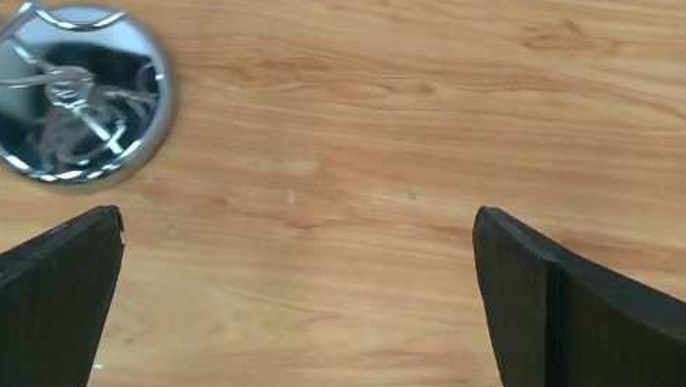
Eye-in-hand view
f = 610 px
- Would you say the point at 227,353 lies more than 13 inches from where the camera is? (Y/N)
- Y
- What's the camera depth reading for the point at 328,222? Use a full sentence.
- Seen from the camera, the point at 328,222 lies at a depth of 17.8 inches.
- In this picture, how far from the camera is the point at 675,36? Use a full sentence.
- The range from the camera to the point at 675,36 is 20.3 inches.
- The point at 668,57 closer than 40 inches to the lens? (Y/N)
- Y
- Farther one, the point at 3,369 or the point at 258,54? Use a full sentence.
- Between the point at 3,369 and the point at 258,54, the more distant from the lens is the point at 258,54.
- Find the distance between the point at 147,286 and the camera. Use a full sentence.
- As far as I can tell, the point at 147,286 is 16.9 inches from the camera.
